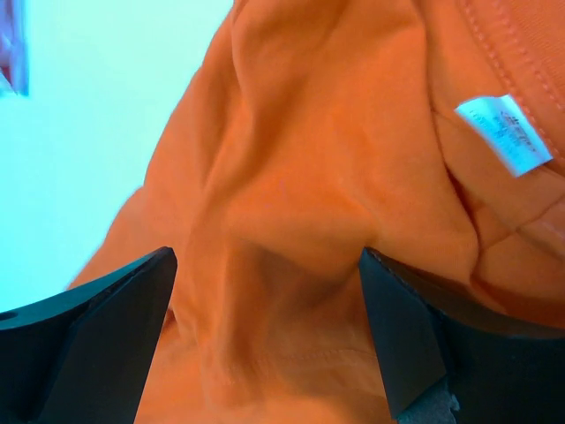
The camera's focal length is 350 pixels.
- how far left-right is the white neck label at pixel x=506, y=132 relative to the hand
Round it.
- 7 centimeters right
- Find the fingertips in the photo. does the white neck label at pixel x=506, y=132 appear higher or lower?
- higher
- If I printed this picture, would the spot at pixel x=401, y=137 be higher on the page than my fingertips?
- yes
